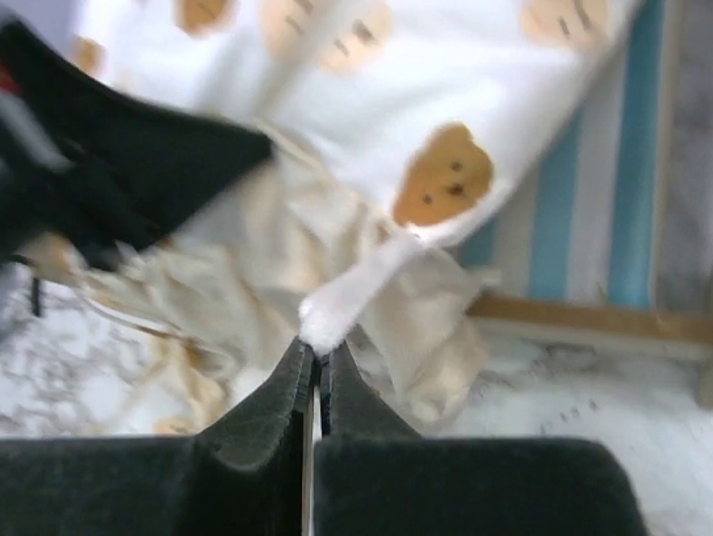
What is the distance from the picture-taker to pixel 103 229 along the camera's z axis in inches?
8.16

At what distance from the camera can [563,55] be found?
18.9 centimetres

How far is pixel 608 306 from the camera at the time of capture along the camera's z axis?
0.242m

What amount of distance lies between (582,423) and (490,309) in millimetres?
134

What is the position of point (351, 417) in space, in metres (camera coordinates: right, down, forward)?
(-0.001, 0.025, 0.085)

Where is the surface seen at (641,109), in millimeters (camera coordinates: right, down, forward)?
(141, -78, 257)

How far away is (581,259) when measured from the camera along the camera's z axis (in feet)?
0.841

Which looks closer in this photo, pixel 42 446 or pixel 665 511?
pixel 42 446

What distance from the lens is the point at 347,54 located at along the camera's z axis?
0.225 metres

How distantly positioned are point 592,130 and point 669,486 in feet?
0.672

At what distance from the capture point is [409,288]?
0.719 ft

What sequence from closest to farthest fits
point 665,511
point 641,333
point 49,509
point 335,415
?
1. point 49,509
2. point 335,415
3. point 641,333
4. point 665,511

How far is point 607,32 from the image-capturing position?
0.621 ft

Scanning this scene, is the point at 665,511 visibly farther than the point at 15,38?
Yes

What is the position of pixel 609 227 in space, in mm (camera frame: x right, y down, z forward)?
(123, -19, 252)

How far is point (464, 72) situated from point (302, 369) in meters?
0.141

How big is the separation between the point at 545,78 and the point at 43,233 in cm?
20.4

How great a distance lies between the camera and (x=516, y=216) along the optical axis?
0.283 meters

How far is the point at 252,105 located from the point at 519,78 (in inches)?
5.21

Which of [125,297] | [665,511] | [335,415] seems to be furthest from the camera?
[125,297]

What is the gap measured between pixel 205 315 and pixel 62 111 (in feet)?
0.672

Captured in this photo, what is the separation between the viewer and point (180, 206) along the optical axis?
0.233 m

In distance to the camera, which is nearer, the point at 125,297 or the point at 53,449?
the point at 53,449
